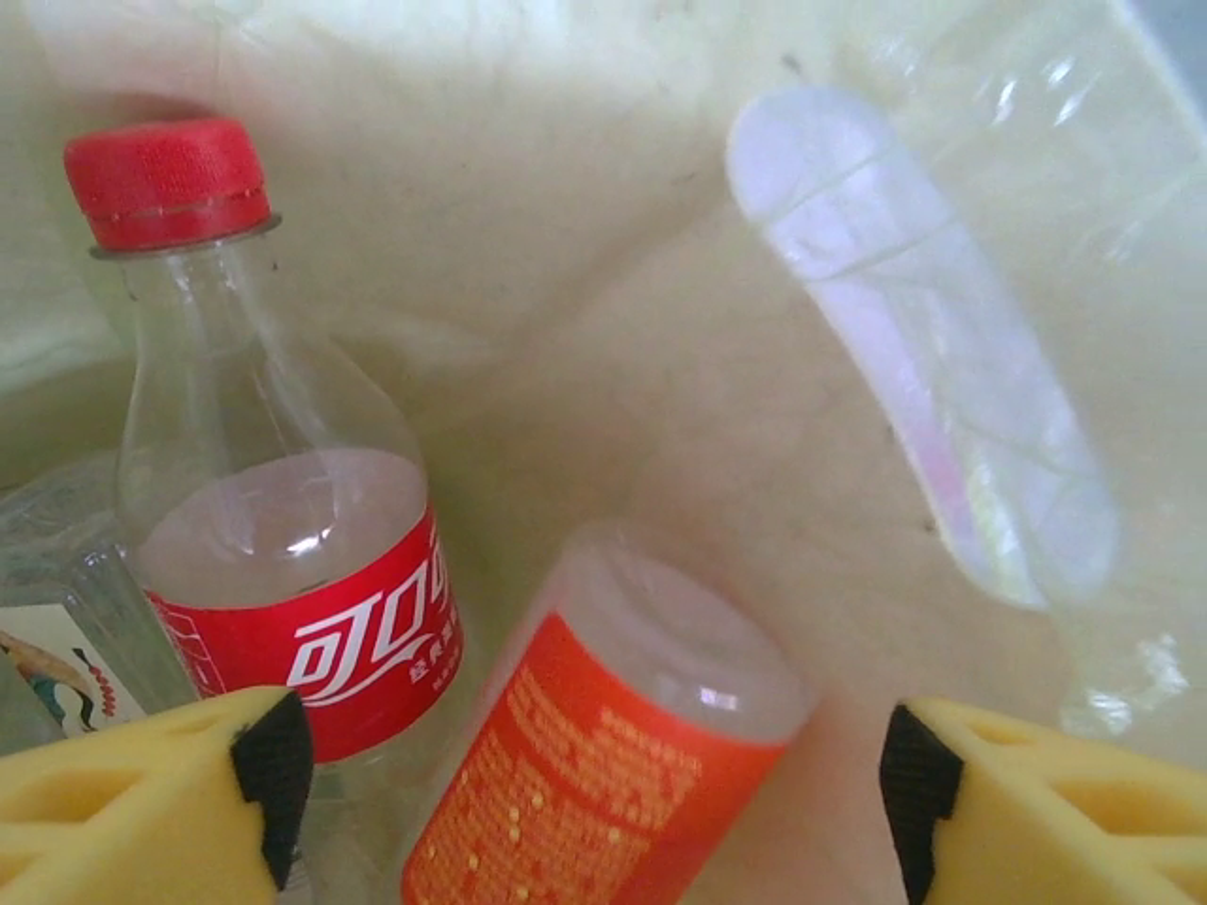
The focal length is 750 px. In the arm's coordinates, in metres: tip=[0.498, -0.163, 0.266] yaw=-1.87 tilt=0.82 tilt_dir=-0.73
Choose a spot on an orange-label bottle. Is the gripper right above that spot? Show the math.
Orange-label bottle: at (585, 800)
Spot straight below the gripper: (438, 699)
Gap right in the picture ≈ 0.018 m
Gap up in the picture ≈ -0.015 m
Picture right, in the arm's axes = (cos(yaw), sin(yaw)) = (cos(-1.87), sin(-1.87)) = (-0.295, -0.956)
Picture up, in the arm's axes = (-sin(yaw), cos(yaw)) = (0.956, -0.295)
Move = gap right × picture right + gap up × picture up = 0.018 × (-0.295, -0.956) + (-0.015) × (0.956, -0.295) = (-0.020, -0.013) m
Target = tip + move = (0.498, -0.163) + (-0.020, -0.013) = (0.478, -0.176) m
Distance to move = √((-0.020)² + (-0.013)²) = 0.024 m
Lined up (within 0.02 m)? 0.024 ≥ 0.02, so no
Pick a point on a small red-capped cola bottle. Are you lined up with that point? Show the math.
Small red-capped cola bottle: at (274, 508)
Spot straight below the gripper: (438, 699)
Gap right in the picture ≈ -0.040 m
Gap up in the picture ≈ 0.038 m
Picture right, in the arm's axes = (cos(yaw), sin(yaw)) = (cos(-1.87), sin(-1.87)) = (-0.295, -0.956)
Picture up, in the arm's axes = (-sin(yaw), cos(yaw)) = (0.956, -0.295)
Move = gap right × picture right + gap up × picture up = -0.040 × (-0.295, -0.956) + 0.038 × (0.956, -0.295) = (0.048, 0.027) m
Target = tip + move = (0.498, -0.163) + (0.048, 0.027) = (0.546, -0.136) m
Distance to move = √(0.048² + 0.027²) = 0.055 m
Lined up (within 0.02 m)? 0.055 ≥ 0.02, so no
